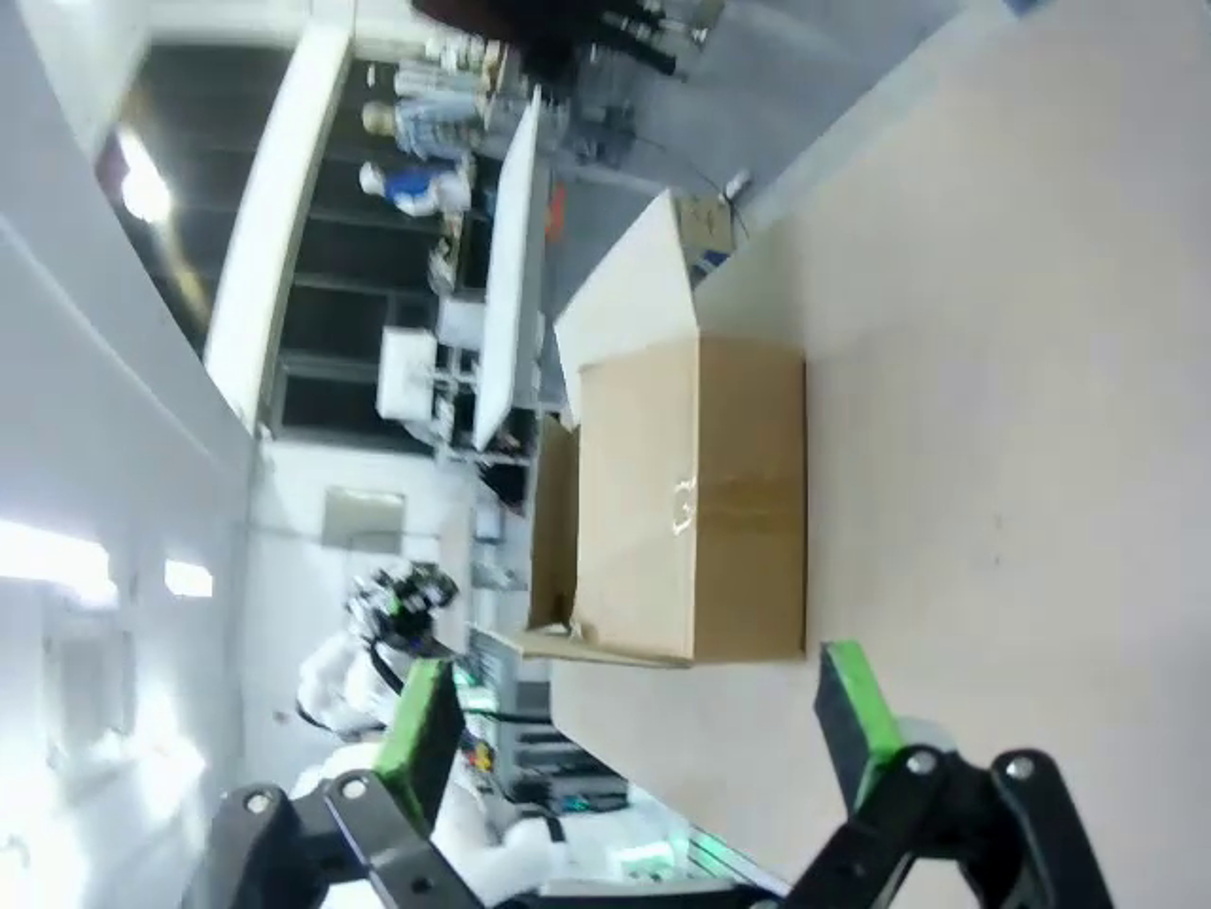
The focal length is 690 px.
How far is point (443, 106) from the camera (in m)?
4.676
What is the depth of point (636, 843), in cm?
94.5
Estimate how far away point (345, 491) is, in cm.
607.7
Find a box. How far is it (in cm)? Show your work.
Position in the image: (684, 459)
Edges: (658, 663), (685, 272)
Apparent size = √((685 - 658)² + (663 - 272)²) = 392 px
True size ≈ 30.4 cm
Distance from the camera = focal length · true size / apparent size = 690 · 30.4 / 392 = 53.5 cm
